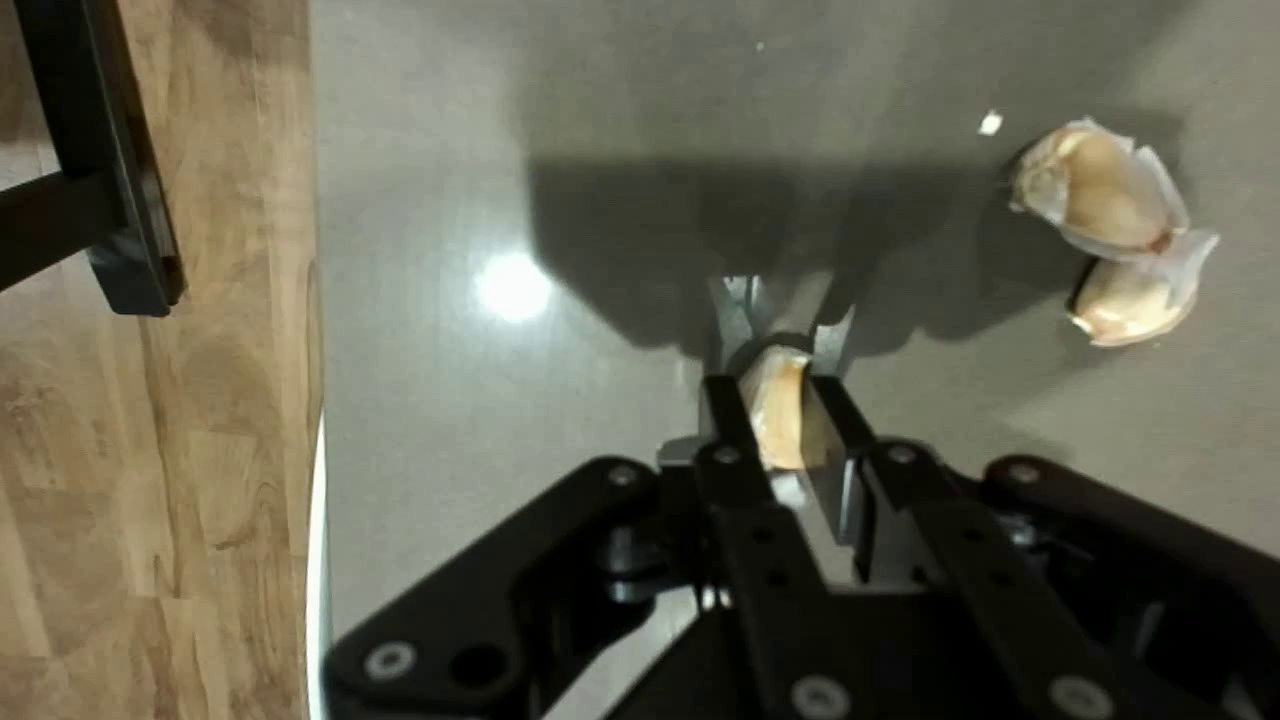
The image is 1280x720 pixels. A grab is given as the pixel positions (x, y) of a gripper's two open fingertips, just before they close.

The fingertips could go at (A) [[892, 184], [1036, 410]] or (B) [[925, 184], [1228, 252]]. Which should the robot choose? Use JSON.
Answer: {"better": "B", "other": "misses"}

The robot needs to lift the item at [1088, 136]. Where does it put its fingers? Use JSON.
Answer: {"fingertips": [[1010, 283], [1205, 149]]}

